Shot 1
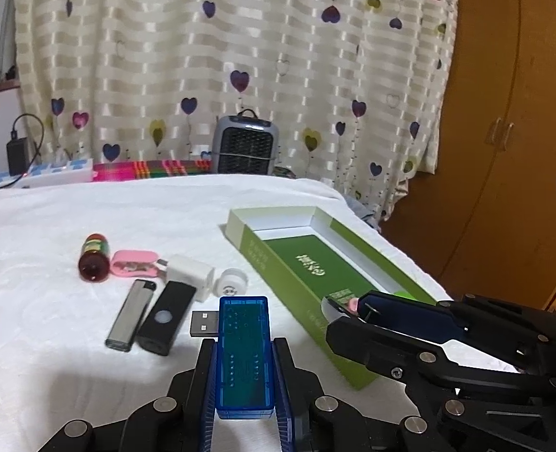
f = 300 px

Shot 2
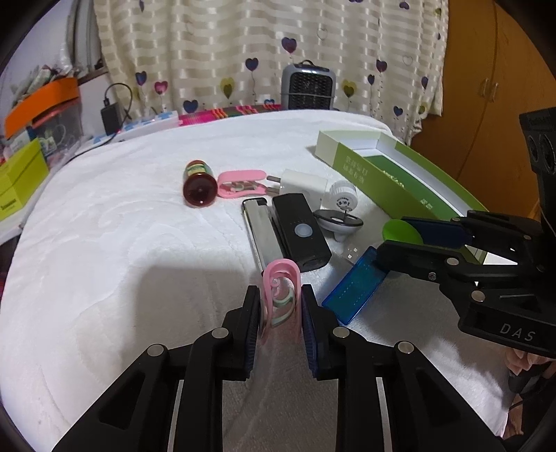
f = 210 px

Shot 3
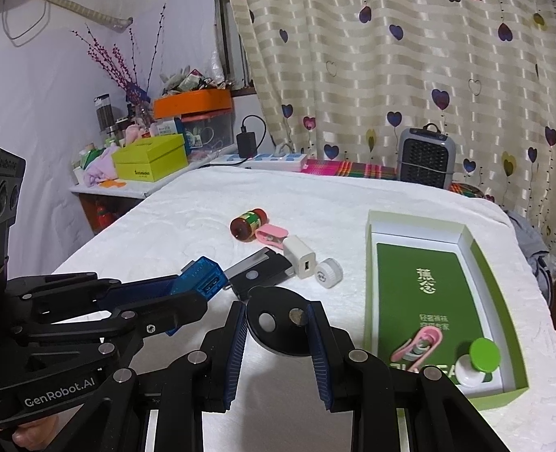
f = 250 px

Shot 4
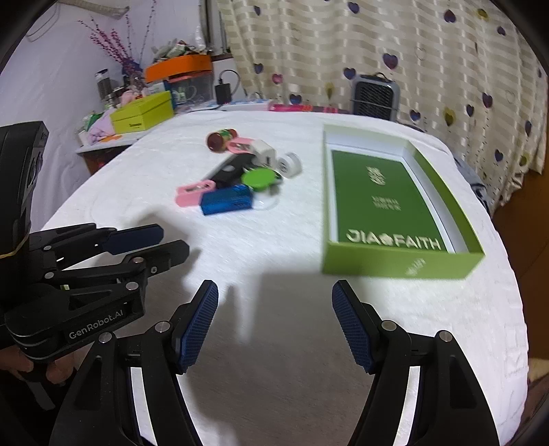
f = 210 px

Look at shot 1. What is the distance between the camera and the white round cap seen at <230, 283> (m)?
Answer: 0.255
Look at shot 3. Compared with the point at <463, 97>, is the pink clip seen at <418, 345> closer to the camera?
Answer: Yes.
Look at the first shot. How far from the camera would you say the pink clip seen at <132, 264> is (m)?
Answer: 0.252
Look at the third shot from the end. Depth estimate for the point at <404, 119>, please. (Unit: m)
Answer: 0.749
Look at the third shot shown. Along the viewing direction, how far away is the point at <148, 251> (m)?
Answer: 0.333
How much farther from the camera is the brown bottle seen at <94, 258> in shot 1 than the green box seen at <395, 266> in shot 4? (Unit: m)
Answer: 0.090
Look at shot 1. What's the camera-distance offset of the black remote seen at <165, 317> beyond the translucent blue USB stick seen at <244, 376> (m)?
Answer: 0.104
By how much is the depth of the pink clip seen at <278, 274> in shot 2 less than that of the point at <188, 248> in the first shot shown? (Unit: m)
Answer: 0.202
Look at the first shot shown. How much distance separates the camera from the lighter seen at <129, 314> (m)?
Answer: 0.206
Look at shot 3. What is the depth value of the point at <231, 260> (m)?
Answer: 0.304
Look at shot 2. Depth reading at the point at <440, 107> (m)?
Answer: 0.649
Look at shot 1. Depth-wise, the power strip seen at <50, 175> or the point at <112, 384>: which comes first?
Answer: point at <112, 384>
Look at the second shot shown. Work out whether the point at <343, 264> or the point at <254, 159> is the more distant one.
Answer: point at <254, 159>
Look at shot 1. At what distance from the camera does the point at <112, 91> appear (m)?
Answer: 0.572
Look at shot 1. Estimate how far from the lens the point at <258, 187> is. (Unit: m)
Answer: 0.517
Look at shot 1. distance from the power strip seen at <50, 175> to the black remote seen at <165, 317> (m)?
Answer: 0.402
